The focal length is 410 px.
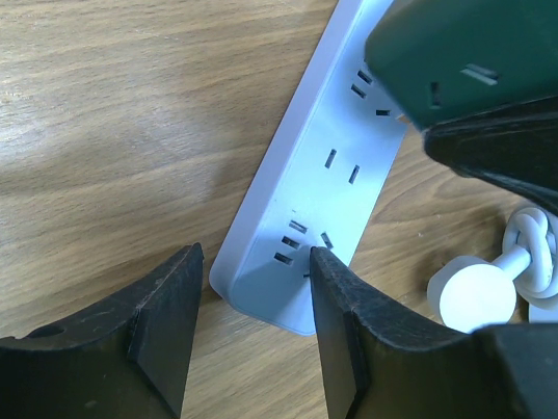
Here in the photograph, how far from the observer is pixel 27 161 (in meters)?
0.130

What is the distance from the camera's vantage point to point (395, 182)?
206 mm

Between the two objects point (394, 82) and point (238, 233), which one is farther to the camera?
point (238, 233)

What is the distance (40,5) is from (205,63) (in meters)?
0.057

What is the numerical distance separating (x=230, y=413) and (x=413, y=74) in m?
0.149

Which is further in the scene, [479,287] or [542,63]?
[479,287]

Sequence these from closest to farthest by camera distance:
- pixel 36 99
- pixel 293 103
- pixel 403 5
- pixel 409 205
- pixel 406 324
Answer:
pixel 406 324 < pixel 403 5 < pixel 36 99 < pixel 293 103 < pixel 409 205

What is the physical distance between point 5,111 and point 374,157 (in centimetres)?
13.1

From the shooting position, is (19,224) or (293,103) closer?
(19,224)

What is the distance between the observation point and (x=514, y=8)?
0.084m

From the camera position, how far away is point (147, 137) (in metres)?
0.147

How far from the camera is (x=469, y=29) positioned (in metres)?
0.093

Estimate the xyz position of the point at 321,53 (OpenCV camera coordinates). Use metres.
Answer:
(0.017, -0.063, 0.166)

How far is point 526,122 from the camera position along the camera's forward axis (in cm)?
9.2

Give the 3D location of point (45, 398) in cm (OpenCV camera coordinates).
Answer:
(-3.1, 2.5, 5.3)

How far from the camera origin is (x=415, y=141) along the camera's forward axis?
211 mm

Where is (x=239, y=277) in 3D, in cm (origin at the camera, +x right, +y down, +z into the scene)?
(-1.4, 2.3, 14.1)

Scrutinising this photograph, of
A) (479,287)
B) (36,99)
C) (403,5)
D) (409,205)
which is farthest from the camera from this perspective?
(409,205)

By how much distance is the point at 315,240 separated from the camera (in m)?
0.154

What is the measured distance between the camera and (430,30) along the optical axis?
9.8 centimetres

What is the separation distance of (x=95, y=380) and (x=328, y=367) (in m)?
0.062

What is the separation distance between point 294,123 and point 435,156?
0.059 m

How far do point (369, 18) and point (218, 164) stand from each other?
82mm
